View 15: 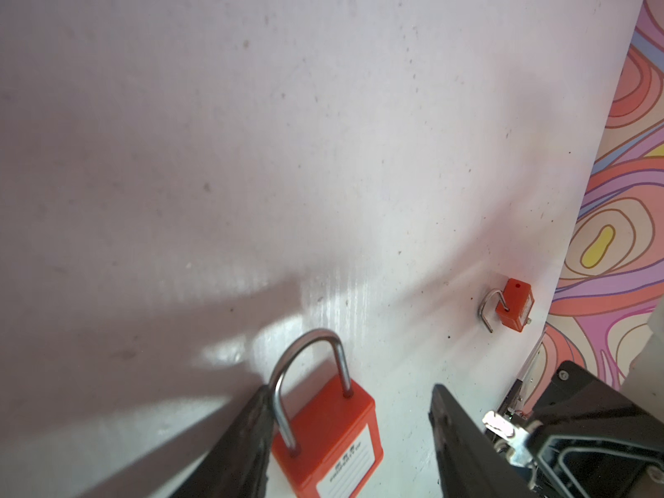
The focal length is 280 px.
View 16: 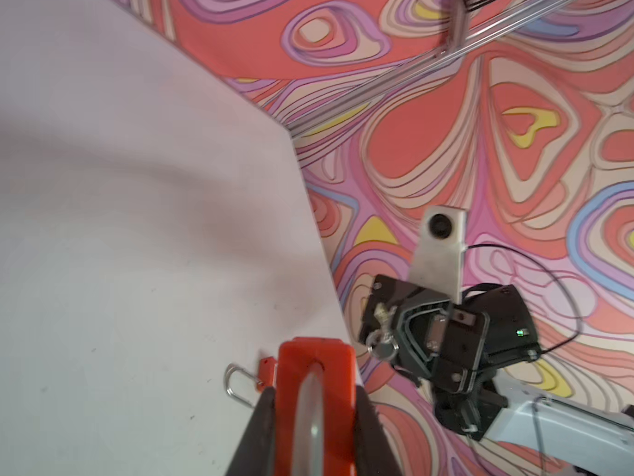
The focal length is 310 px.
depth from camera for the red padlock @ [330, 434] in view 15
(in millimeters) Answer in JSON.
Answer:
{"answer_mm": 104}
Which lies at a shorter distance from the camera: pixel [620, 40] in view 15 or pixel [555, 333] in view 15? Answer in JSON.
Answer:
{"answer": "pixel [620, 40] in view 15"}
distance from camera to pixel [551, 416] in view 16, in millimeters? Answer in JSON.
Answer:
{"answer_mm": 348}
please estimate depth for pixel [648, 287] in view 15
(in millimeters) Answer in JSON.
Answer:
{"answer_mm": 502}
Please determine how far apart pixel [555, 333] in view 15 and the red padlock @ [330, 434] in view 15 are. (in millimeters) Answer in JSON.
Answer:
{"answer_mm": 783}
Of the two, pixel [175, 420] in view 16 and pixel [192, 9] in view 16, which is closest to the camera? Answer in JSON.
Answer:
{"answer": "pixel [175, 420] in view 16"}
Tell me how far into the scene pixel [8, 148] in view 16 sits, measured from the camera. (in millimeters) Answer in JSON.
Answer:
{"answer_mm": 213}
